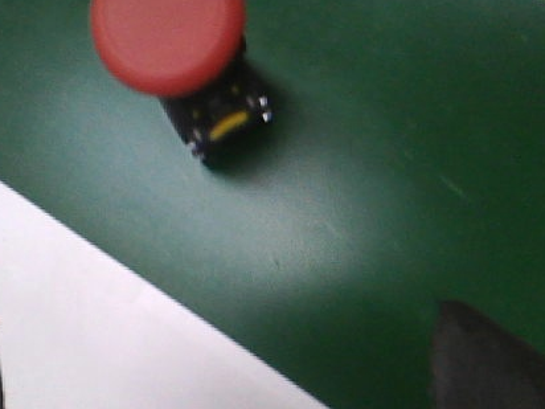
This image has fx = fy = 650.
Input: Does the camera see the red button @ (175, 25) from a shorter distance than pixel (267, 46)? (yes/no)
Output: Yes.
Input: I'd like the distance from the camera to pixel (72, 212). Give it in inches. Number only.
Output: 8.7
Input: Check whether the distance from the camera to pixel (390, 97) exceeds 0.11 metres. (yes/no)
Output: Yes.
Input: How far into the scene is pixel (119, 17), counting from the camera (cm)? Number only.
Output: 14.6
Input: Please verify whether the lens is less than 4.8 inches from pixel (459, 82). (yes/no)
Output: No.
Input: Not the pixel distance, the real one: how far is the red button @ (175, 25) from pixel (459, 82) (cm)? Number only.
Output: 11.1
